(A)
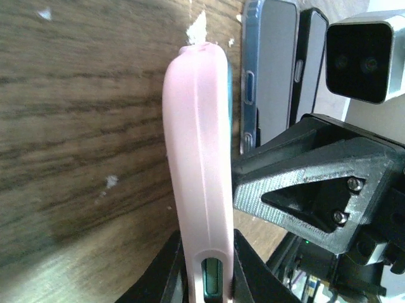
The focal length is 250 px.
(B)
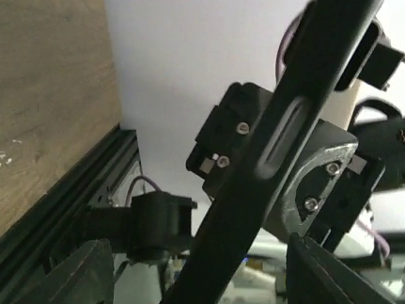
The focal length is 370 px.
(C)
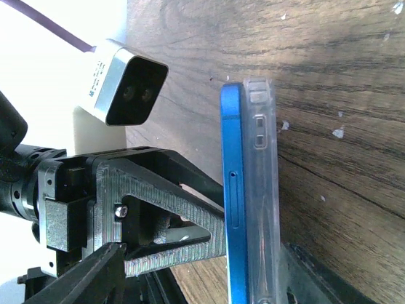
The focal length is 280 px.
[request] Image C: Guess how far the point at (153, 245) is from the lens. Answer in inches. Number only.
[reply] 6.2
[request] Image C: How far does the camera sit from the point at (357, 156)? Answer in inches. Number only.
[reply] 4.5
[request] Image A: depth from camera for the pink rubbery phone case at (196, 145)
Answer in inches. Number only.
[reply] 2.3
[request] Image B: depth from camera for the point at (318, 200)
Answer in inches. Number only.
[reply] 7.6
